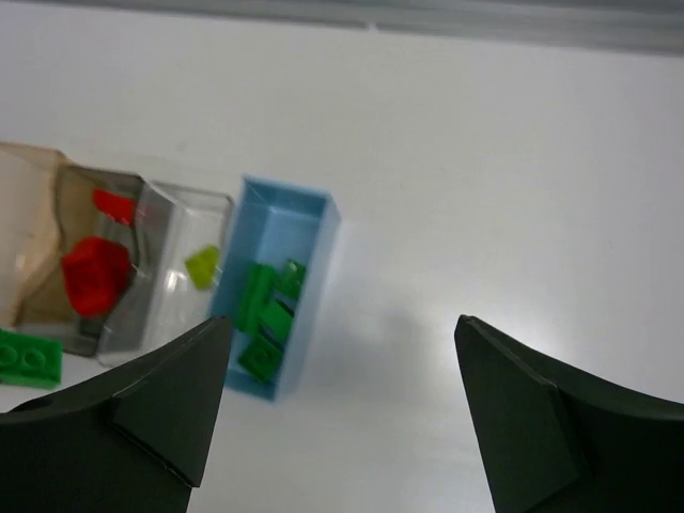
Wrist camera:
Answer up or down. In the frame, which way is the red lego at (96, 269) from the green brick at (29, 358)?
up
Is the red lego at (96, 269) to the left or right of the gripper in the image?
left
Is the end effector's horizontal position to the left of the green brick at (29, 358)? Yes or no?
no
